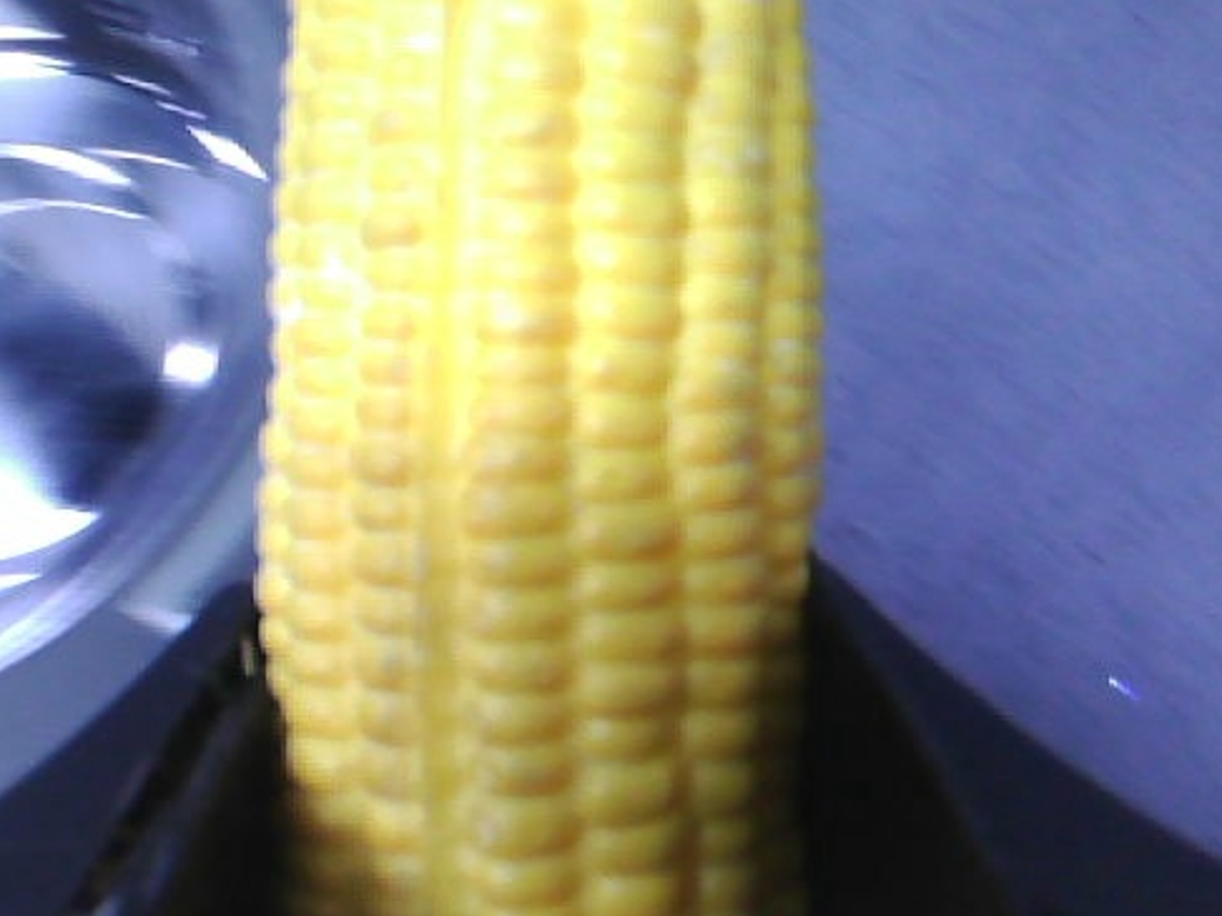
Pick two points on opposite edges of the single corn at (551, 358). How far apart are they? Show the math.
Real size ≈ 4.2 cm
Edges: (277, 358), (819, 358)
Size in pixels = 819 - 277 = 542 px
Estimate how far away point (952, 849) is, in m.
0.070
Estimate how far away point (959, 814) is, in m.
0.071
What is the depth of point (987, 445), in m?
0.374
